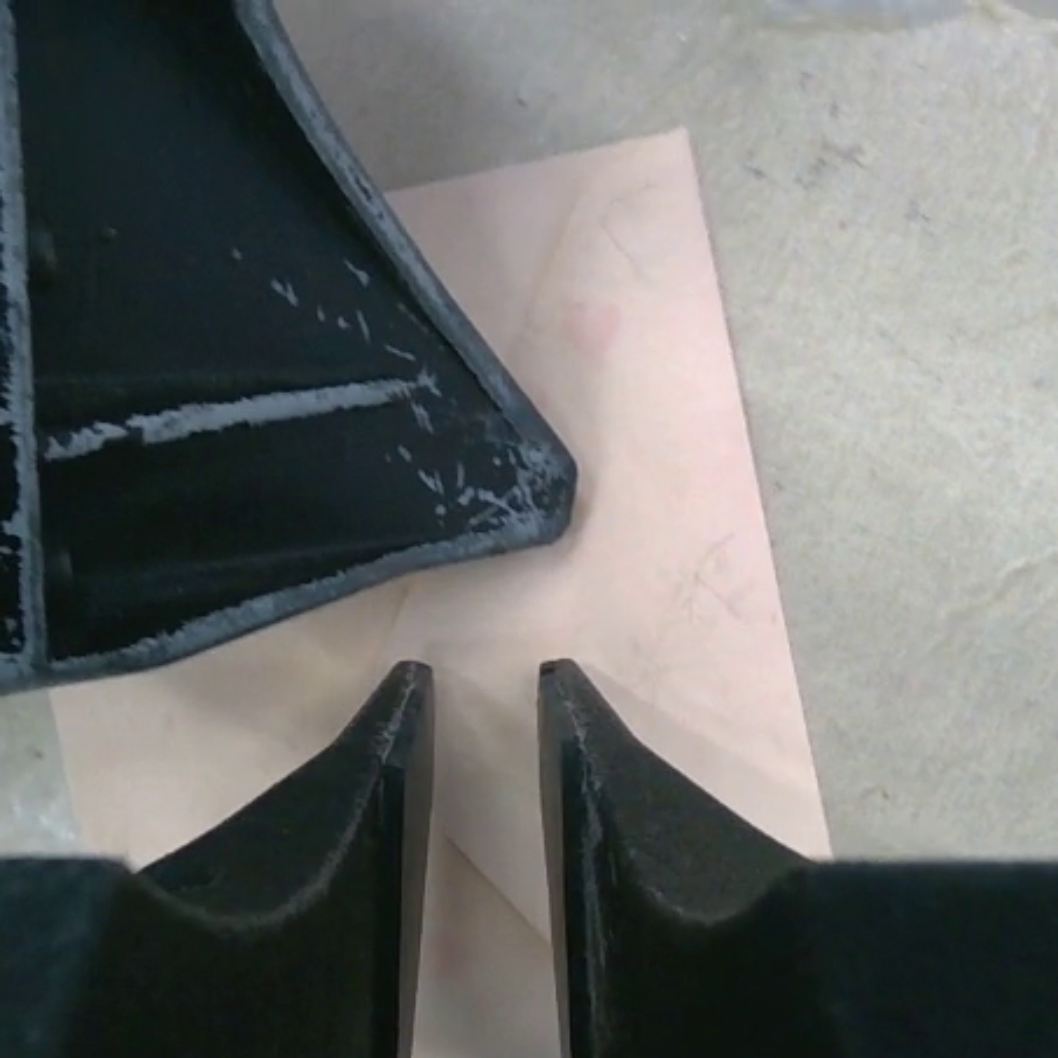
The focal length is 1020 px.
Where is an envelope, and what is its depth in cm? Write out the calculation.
Position in the image: (561, 239)
Endpoints: (58, 734), (776, 593)
Size in pixels = √((776 - 58)² + (734 - 593)²) = 732 px
Actual size ≈ 11.2 cm
Depth = focal length · actual size / size in pixels = 1020 · 11.2 / 732 = 15.6 cm
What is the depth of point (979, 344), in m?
0.15
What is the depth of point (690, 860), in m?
0.08
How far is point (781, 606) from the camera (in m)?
0.15
